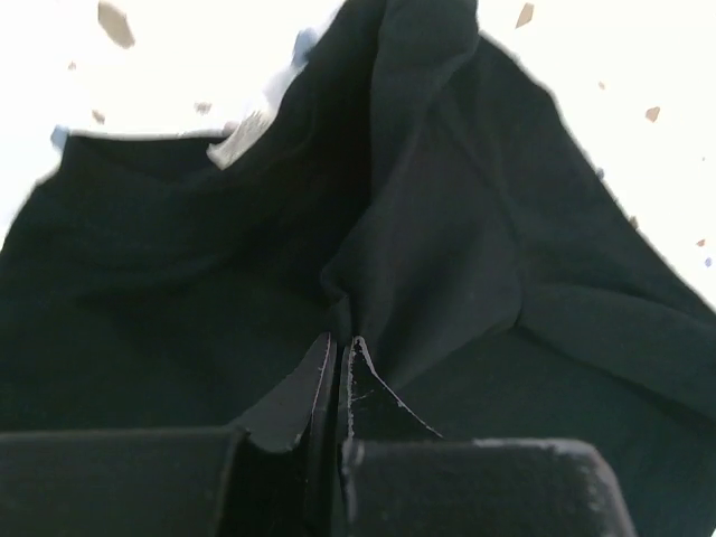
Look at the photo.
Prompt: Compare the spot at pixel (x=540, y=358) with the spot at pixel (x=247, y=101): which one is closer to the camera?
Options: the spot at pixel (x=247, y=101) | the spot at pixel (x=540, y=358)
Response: the spot at pixel (x=247, y=101)

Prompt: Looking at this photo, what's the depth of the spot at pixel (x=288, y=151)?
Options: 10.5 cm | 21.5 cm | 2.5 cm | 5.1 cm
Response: 21.5 cm

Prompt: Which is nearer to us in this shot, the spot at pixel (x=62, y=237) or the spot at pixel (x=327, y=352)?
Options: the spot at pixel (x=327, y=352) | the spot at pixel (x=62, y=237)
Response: the spot at pixel (x=327, y=352)

